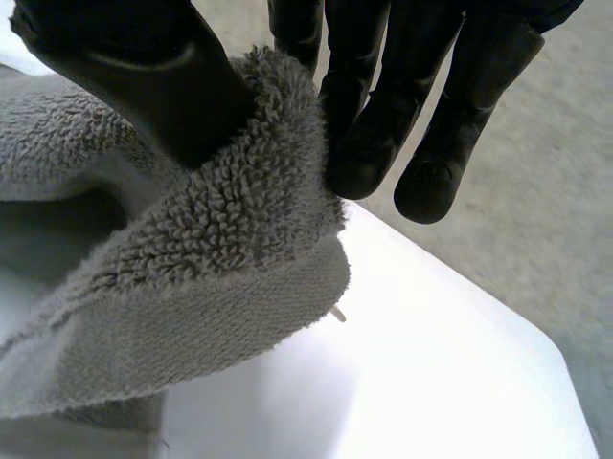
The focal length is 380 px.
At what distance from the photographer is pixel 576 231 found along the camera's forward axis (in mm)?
574

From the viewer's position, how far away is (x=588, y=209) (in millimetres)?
561

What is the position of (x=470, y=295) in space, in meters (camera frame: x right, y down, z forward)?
(0.272, 0.112, 0.610)

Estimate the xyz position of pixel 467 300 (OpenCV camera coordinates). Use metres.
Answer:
(0.257, 0.116, 0.586)

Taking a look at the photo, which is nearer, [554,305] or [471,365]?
[471,365]

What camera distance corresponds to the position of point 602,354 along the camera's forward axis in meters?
0.595

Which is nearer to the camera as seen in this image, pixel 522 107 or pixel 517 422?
pixel 517 422

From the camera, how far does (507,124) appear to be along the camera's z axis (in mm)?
580

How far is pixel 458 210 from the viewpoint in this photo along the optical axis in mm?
640

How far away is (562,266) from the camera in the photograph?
0.592 metres

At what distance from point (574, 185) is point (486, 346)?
0.925 feet

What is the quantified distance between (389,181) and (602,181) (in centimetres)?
31.2

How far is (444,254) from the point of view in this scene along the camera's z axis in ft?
2.184

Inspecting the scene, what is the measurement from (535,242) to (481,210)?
0.315 ft

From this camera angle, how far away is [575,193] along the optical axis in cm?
56.3

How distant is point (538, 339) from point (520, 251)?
14.1 cm

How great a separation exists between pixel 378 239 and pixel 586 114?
1.139 feet

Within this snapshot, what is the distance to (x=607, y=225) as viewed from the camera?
1.821 ft

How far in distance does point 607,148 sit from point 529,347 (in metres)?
0.309

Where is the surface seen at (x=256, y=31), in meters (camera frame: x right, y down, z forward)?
(-0.089, -0.373, 0.716)
